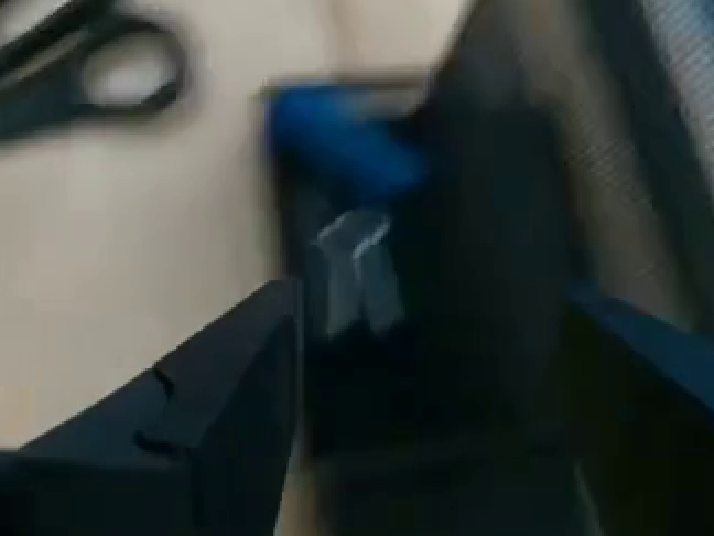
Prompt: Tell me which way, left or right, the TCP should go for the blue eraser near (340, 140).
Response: left

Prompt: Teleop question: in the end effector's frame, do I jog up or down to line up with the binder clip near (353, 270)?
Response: down

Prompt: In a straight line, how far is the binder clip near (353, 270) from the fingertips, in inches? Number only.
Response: 4.6

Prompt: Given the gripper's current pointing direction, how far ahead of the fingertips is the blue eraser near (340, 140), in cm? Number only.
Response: 10.5

